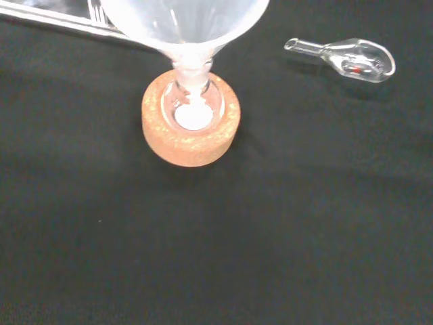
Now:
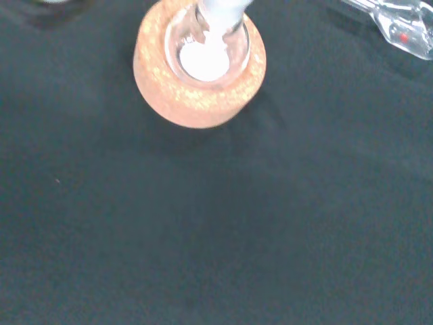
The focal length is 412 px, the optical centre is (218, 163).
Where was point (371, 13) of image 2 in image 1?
[322, 56]
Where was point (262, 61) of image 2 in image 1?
[236, 108]
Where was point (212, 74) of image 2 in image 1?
[200, 124]
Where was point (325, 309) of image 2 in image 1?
[325, 294]
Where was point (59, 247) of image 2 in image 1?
[105, 270]
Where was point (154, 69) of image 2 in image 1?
[156, 127]
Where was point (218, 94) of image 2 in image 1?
[206, 137]
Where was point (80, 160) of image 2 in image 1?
[112, 204]
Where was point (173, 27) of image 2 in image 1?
[165, 96]
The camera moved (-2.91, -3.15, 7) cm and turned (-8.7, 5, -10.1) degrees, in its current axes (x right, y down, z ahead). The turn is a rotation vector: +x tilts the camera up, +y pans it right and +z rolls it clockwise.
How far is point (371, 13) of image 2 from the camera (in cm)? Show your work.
In image 1: (322, 56)
Lens distortion: small
With the camera's turn undone = (322, 56) rotated by (8.7, -5, 10.1) degrees = (312, 7)
Parallax in x = 312 - 371 = -59 px
Pixels from centre = 312 - 218 = 94 px
Depth = (focal length * move right - pixels from centre * move ahead) / parallax = (412 * (-2.91) - 94 * 7) / (-59) = (-1198.92 - 658) / (-59) = -1856.92 / (-59) = 31.5 cm
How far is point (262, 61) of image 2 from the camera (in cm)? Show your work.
In image 1: (236, 108)
Lens distortion: small
With the camera's turn undone = (236, 108) rotated by (8.7, -5, 10.1) degrees = (215, 44)
Parallax in x = 215 - 262 = -47 px
Pixels from centre = 215 - 218 = -3 px
Depth = (focal length * move right - pixels from centre * move ahead) / parallax = (412 * (-2.91) - (-3) * 7) / (-47) = (-1198.92 - (-21)) / (-47) = -1177.92 / (-47) = 25.1 cm
